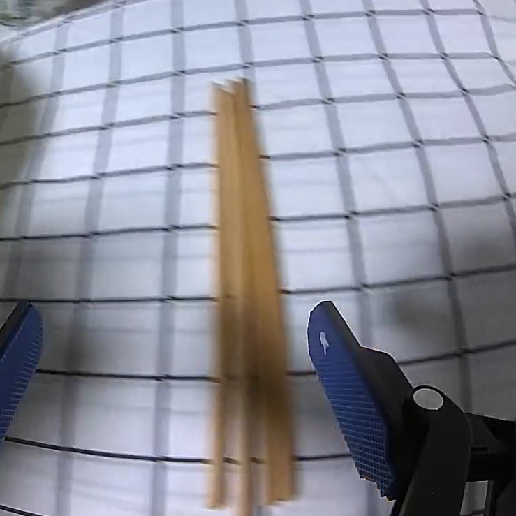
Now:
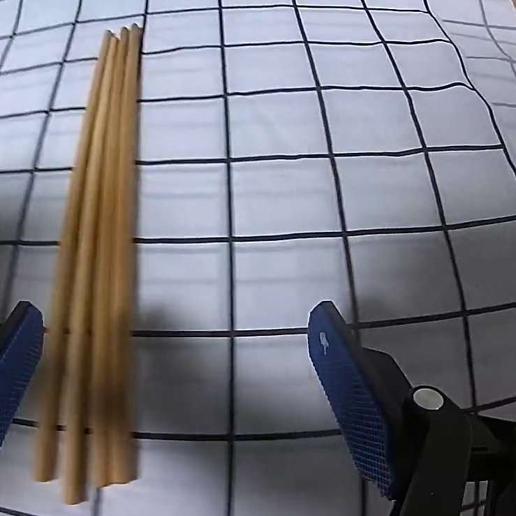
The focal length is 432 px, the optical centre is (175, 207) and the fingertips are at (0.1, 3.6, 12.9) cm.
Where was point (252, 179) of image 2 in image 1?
[374, 233]
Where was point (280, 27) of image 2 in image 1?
[374, 79]
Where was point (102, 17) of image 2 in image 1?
[203, 67]
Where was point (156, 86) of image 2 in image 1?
[272, 141]
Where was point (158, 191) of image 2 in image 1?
[295, 246]
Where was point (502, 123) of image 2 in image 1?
out of view
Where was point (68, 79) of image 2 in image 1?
[184, 133]
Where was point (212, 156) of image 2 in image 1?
[336, 211]
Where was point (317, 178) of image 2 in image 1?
[425, 229]
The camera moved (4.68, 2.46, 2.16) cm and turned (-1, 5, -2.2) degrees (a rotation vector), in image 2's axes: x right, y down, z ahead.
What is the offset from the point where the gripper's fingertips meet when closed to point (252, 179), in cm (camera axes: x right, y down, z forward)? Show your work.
Same point in image 1: (374, 233)
Lens distortion: too large to triangulate
Depth ~ 18.6 cm
Right of the camera = (x - centre x) * depth / focal length = (252 - 175) * 18.6 / 432 = 3.3 cm
Down from the camera = (y - centre y) * depth / focal length = (179 - 207) * 18.6 / 432 = -1.2 cm
From the fingertips = (right, down, depth) - fingertips = (3.3, -1.2, 18.6) - (0.1, 3.6, 12.9) = (3.2, -4.8, 5.7) cm
Would closing now pinch that exact spot? no
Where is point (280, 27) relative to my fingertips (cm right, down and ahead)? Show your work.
Same point in image 1: (374, 79)
Lens distortion: too large to triangulate
Depth ~ 23.2 cm
Right of the camera ~ 6.2 cm
Down from the camera ~ -10.6 cm
From the fingertips = (right, down, depth) - fingertips = (6.2, -10.6, 23.2) - (0.1, 3.6, 12.9) = (6.1, -14.2, 10.3) cm
Would closing now pinch that exact spot? no
